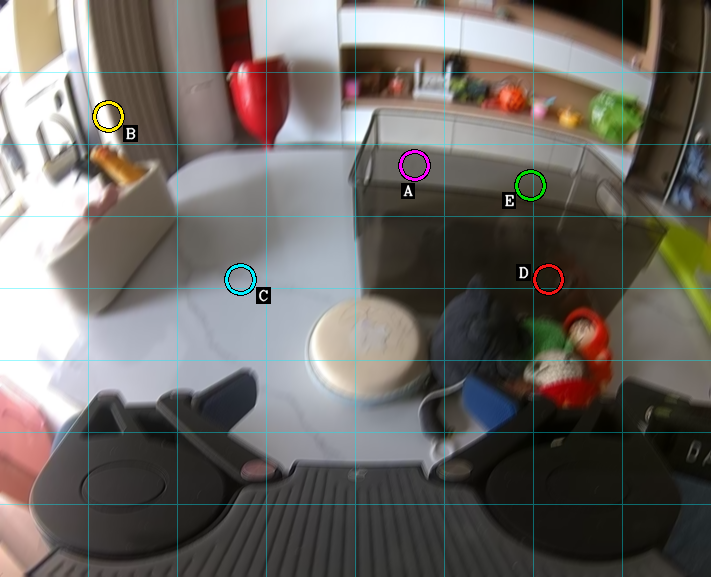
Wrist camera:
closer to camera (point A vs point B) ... Point A.
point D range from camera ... 25 cm.
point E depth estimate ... 38 cm.
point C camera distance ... 36 cm.
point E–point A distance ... 16 cm.
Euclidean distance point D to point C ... 31 cm.
